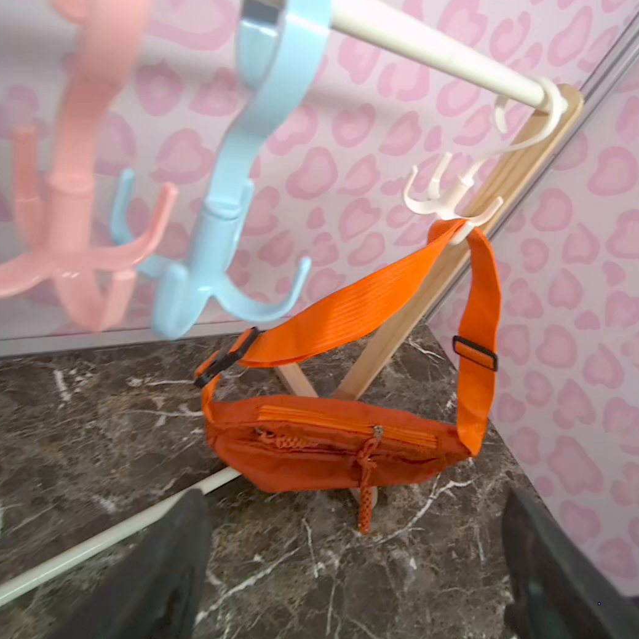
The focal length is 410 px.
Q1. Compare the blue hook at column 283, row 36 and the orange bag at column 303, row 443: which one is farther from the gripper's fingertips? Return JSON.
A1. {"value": "orange bag"}

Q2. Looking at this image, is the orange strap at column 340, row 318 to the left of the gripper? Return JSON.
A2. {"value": true}

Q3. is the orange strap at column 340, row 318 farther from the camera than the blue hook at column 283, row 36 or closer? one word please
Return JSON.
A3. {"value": "farther"}

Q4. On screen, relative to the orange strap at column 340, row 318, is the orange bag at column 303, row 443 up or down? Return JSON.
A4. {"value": "down"}

